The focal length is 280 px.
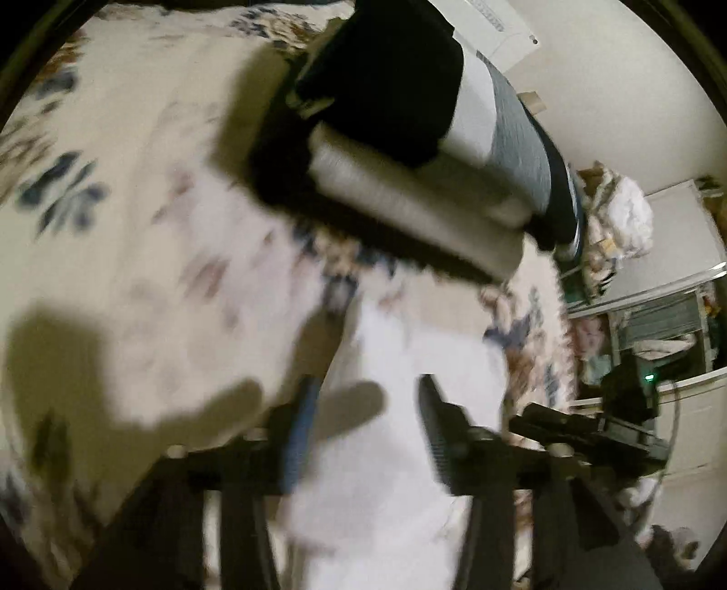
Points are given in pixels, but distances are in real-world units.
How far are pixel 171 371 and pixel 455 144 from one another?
190 millimetres

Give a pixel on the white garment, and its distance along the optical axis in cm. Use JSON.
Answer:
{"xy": [400, 409], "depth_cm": 17.2}

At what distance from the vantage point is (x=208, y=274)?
131 mm

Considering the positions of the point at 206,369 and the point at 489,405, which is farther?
the point at 489,405

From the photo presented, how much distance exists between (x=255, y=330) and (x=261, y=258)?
0.135 feet

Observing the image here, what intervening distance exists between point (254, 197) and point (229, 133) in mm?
61

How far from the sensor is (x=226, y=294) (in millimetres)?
135

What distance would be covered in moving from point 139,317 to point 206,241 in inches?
2.21

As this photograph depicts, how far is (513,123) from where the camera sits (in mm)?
140

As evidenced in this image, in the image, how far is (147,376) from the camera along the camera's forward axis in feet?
0.34

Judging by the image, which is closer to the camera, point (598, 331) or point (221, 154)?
point (221, 154)

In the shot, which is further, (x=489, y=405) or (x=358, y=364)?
(x=489, y=405)

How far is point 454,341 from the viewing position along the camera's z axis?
22.5 cm

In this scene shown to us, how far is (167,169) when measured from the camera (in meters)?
0.12

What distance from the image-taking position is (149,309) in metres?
0.11

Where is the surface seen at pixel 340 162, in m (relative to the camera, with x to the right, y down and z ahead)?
(-0.013, -0.078, 0.138)

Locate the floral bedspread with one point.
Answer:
[114, 191]

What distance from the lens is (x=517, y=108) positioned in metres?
0.15

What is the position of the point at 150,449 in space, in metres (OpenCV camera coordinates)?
(-0.110, 0.076, 0.096)
